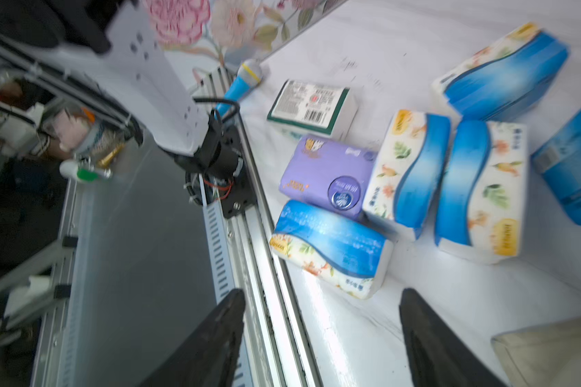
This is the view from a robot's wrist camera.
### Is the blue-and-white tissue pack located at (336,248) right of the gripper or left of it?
Going by the photo, right.

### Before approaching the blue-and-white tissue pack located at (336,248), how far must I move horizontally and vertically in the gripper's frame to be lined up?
Shift 16 mm right and 102 mm down.

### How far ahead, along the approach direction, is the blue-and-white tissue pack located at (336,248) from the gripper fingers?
Roughly 136 mm ahead of the tips.

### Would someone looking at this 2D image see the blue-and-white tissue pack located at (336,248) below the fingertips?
No.

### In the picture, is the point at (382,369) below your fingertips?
Yes.

